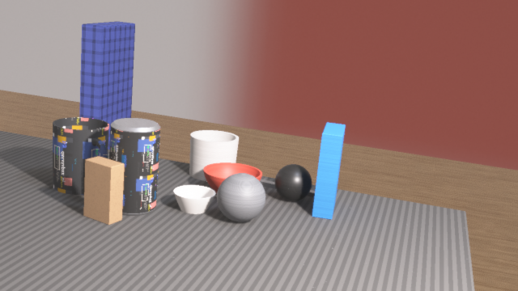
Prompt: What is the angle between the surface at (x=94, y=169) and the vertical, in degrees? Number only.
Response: 0

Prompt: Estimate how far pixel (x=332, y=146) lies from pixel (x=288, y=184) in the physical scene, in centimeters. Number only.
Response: 10.0

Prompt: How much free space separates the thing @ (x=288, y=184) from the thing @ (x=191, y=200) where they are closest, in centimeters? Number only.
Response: 10.5

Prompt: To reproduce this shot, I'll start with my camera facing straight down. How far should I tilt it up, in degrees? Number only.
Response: 76

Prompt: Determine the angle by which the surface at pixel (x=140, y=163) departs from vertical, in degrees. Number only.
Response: 0

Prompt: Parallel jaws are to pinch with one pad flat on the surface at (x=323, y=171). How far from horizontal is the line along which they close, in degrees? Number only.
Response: 0

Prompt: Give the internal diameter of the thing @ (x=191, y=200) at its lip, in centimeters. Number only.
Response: 5.4

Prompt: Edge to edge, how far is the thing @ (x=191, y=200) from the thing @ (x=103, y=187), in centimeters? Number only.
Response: 7.9

